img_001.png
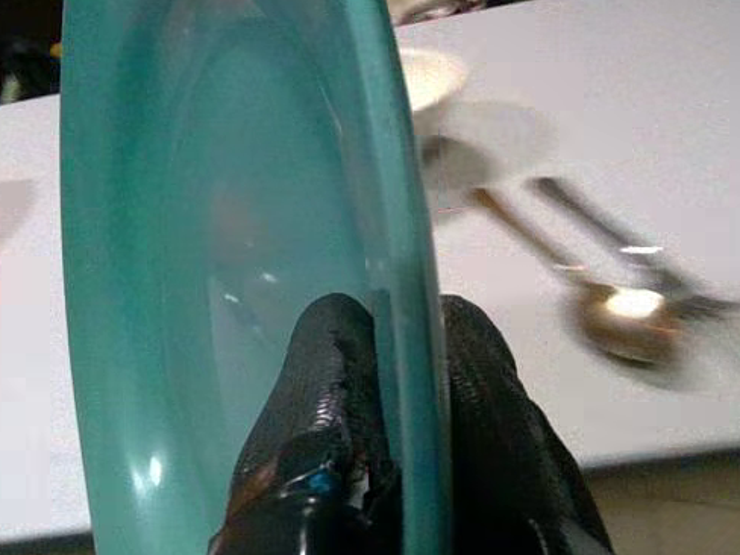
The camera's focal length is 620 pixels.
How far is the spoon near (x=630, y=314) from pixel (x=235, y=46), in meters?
About 0.213 m, straight-line.
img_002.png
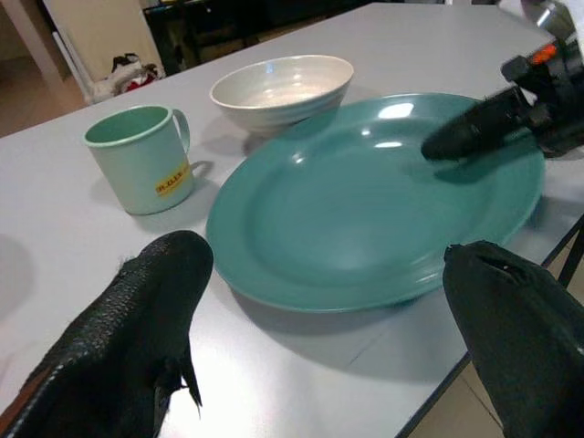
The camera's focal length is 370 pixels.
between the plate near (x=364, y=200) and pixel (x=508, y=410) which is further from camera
The plate near (x=364, y=200), by depth.
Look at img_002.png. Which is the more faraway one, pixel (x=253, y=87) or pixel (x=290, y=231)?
Pixel (x=253, y=87) is deeper.
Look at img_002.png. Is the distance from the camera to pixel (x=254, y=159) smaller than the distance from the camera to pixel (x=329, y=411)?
no
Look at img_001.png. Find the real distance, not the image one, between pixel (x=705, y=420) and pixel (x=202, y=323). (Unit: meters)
About 0.188 m.
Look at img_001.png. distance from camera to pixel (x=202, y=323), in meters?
Approximately 0.174 m.
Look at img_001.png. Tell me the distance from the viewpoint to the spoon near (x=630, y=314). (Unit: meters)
It's roughly 0.275 m from the lens.
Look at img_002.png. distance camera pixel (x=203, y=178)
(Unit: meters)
Looks like 0.381 m.
